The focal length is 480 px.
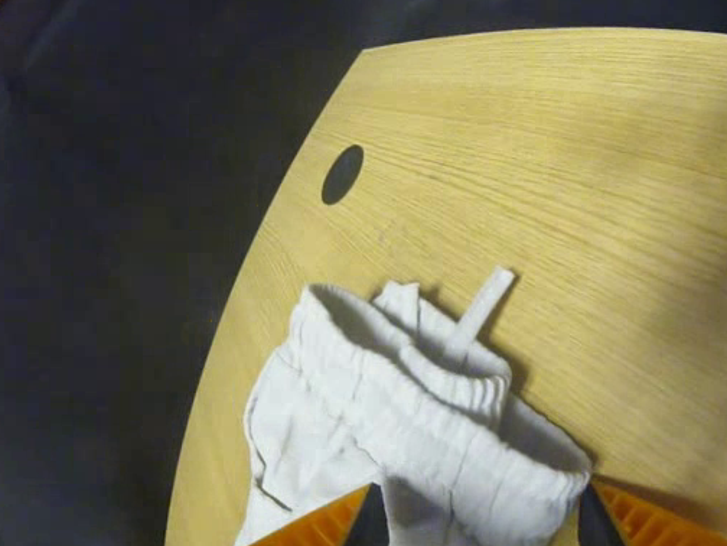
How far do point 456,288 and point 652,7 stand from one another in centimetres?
43.0

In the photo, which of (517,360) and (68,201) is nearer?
(517,360)

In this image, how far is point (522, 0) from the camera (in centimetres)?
37.0

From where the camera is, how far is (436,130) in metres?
0.241

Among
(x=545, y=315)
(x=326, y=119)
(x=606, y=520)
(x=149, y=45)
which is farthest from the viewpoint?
(x=326, y=119)

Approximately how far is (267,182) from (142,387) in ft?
0.884

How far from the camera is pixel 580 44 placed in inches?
6.63

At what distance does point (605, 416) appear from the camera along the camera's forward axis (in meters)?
0.118

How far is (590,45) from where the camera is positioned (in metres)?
0.163

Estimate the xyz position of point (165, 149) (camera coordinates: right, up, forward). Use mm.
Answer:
(-166, 117, 356)

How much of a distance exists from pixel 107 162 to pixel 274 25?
18.1 cm

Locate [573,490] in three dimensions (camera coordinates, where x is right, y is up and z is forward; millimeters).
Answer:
(55, -66, 106)

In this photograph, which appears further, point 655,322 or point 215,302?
point 215,302

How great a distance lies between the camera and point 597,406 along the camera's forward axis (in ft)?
0.397

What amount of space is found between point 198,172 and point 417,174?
22.3cm

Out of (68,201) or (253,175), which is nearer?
(68,201)

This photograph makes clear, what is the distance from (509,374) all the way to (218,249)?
0.344 meters

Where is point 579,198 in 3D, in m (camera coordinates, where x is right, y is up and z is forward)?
(0.072, 0.031, 0.149)

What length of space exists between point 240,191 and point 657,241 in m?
0.358

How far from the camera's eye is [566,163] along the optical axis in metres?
0.159

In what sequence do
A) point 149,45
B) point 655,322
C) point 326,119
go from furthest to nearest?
point 326,119 → point 149,45 → point 655,322

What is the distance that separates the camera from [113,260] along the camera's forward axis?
375 millimetres

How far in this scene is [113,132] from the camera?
0.327m
